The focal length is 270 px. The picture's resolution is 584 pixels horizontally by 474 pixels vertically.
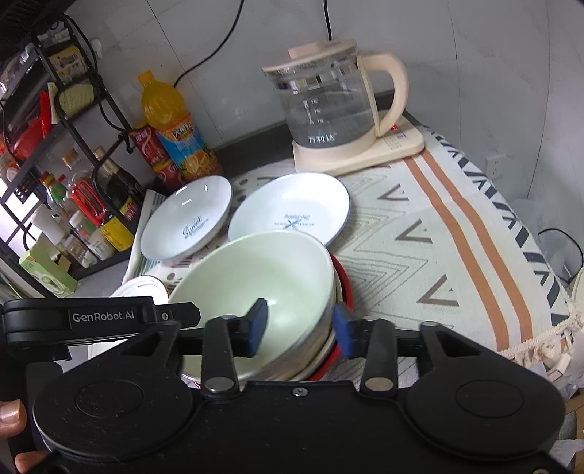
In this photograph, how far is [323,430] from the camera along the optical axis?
43 millimetres

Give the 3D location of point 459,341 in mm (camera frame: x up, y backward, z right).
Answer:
(-32, -72, 51)

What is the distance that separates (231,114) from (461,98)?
54.9cm

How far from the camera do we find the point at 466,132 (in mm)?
587

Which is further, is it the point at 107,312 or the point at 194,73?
the point at 194,73

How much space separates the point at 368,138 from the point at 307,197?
0.137 metres

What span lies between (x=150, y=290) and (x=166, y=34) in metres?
0.475

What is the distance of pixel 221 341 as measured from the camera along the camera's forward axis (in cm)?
7.5

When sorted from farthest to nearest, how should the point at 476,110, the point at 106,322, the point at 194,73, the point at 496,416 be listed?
the point at 476,110 → the point at 194,73 → the point at 106,322 → the point at 496,416

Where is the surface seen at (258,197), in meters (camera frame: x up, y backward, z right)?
(0.066, -0.414, -0.063)

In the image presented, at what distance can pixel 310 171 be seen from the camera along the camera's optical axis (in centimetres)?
40.1

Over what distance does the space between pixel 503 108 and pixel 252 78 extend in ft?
2.167

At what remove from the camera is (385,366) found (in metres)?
0.064

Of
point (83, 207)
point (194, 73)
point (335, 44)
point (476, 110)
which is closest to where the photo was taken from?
point (335, 44)

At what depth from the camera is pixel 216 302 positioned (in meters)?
0.217

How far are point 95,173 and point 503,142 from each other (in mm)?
1013

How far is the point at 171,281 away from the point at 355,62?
43.0cm

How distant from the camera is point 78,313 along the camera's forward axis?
0.093 meters

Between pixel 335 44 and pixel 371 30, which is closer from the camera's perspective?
pixel 335 44

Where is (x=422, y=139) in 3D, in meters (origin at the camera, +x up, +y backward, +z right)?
(0.164, -0.387, 0.198)

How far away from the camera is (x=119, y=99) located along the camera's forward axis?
43.4cm

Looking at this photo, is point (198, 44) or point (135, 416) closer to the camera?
point (135, 416)

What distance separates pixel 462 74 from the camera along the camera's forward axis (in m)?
0.468
